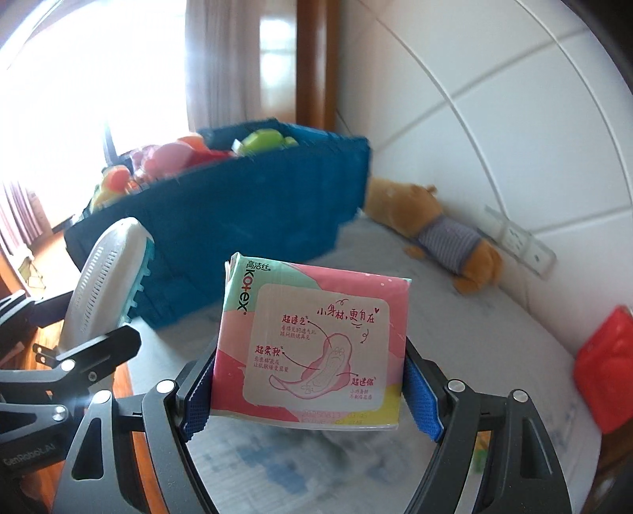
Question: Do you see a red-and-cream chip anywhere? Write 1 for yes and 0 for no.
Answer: 0

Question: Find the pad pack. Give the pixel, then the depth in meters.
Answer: (317, 348), 0.086 meters

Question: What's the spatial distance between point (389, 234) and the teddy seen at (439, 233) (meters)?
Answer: roughly 0.184 meters

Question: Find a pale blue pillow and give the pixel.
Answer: I can't answer that: there isn't a pale blue pillow in the photo.

